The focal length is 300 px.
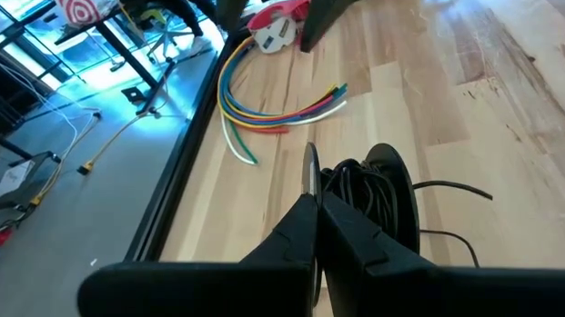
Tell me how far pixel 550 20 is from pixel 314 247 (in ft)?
1.460

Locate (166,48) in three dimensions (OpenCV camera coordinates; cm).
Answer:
(-124.9, -118.2, 315.5)

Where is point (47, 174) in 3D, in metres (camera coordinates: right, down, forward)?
(-2.109, 0.148, 2.626)

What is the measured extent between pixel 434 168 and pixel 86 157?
2965 millimetres

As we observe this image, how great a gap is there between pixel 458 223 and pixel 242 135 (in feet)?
0.987

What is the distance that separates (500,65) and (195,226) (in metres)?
0.405

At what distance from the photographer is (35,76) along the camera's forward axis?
3.515 metres

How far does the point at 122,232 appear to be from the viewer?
1747 millimetres

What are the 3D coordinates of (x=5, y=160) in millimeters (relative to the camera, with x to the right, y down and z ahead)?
(-2759, 19, 2920)

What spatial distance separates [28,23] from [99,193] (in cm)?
232.0

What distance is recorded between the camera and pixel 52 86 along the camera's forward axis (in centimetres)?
368.0

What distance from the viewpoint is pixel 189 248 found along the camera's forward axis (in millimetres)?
350

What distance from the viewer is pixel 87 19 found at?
6.254ft

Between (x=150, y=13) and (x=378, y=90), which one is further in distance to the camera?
(x=150, y=13)

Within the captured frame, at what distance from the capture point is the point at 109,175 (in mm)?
2220

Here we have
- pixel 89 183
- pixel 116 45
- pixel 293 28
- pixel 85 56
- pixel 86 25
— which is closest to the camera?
pixel 293 28

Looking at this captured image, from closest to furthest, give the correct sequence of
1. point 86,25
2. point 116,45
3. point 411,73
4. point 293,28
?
point 411,73, point 293,28, point 86,25, point 116,45

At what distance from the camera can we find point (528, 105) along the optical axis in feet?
0.932

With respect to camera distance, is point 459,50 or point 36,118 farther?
point 36,118

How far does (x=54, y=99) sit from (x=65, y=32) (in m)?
2.273

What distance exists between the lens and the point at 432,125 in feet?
1.036

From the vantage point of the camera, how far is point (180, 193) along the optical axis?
414mm

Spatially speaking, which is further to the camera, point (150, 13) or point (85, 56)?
point (85, 56)
